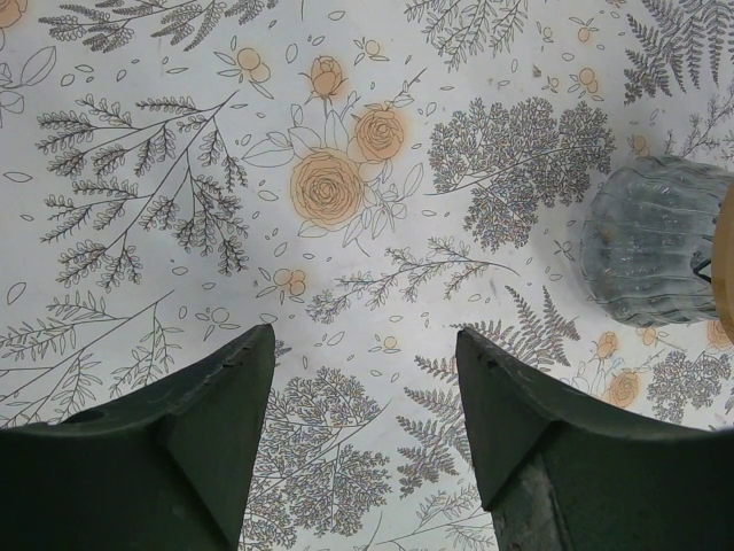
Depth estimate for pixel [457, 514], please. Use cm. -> 28.8
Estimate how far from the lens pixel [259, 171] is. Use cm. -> 22.3
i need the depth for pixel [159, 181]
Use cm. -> 21.0
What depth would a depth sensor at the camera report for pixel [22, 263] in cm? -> 19.7
